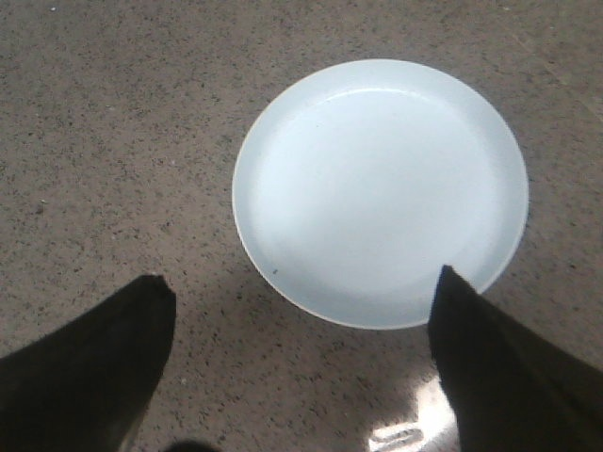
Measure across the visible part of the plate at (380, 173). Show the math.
True size ≈ 18.3 cm
Edge pixels: (252, 260), (505, 124)
Size in the image = √((505 - 252)² + (260 - 124)²) = 287 px
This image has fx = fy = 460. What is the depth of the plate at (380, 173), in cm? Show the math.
Depth = focal length · true size / size in the image = 460 · 18.3 / 287 = 29.3 cm
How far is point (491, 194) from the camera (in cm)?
29.7
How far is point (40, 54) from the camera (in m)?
0.374
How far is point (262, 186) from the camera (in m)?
0.313
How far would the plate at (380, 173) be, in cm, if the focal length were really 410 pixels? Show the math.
Depth = focal length · true size / size in the image = 410 · 18.3 / 287 = 26.1 cm
